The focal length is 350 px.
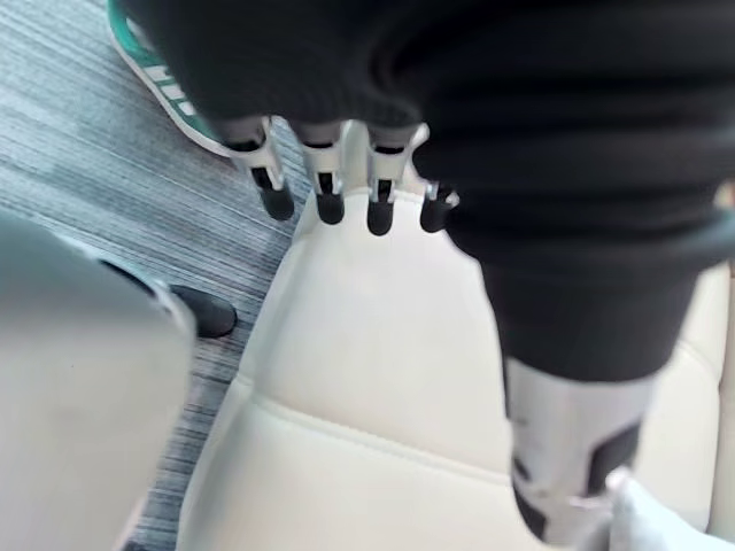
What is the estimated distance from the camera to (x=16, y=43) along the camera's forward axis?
45.1cm

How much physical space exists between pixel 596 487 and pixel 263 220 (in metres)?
0.566

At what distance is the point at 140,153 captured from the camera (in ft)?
1.645

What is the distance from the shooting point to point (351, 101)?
78mm

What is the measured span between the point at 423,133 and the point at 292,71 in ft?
0.248

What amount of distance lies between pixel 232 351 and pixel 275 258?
0.162 metres

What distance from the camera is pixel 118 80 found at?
496 mm

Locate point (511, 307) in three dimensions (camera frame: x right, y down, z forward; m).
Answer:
(0.025, 0.004, 0.065)

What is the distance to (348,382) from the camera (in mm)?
282

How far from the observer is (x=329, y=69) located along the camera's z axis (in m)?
0.068

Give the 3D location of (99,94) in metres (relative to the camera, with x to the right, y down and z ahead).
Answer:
(-0.390, -0.272, 0.486)

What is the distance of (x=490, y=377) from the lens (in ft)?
0.982

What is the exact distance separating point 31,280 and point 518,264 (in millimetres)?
250

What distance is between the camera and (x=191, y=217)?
1.714ft

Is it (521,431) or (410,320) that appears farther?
(410,320)

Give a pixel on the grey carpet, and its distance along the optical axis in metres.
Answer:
(92, 172), 0.477 metres

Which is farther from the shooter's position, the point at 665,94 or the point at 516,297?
the point at 516,297

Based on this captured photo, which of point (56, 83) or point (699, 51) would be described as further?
point (56, 83)
